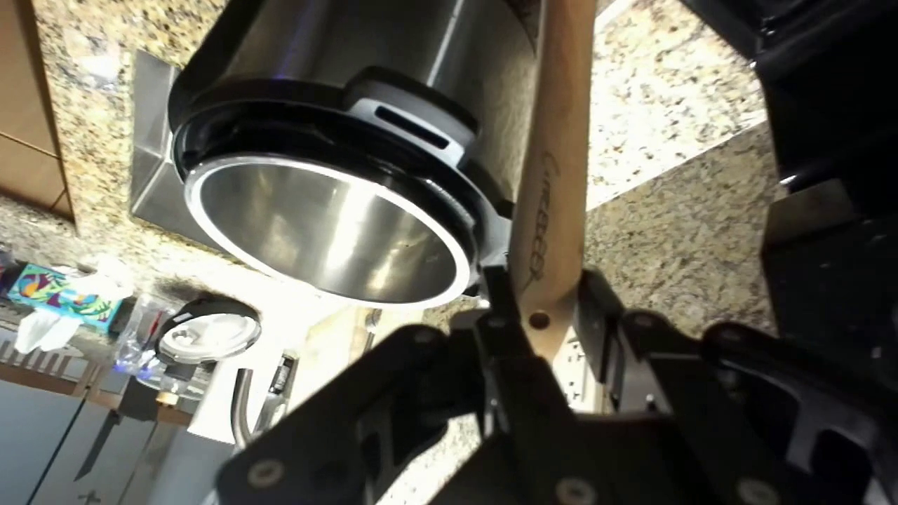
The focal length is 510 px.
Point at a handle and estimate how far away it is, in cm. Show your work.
Location: (550, 209)
Endpoints: (521, 177), (586, 181)
Span in pixels = √((586 − 521)² + (181 − 177)²) = 65 px
Real span ≈ 1.8 cm
Distance = focal length × real span / span in pixels = 510 × 1.8 / 65 = 14.1 cm
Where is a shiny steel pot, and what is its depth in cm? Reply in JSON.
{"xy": [351, 102], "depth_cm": 25.8}
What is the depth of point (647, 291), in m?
0.48
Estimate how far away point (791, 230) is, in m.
0.26
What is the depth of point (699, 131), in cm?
47.7
